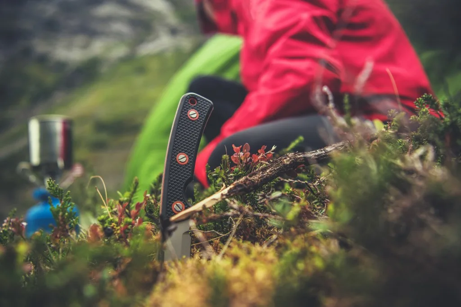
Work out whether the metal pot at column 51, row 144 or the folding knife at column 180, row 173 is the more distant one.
the metal pot

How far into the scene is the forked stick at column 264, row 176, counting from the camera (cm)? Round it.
37 cm

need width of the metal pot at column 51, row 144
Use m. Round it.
0.09 m

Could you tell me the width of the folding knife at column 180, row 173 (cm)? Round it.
3 cm

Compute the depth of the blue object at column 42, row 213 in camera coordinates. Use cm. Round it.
76 cm

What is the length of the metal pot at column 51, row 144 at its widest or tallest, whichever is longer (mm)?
130 mm

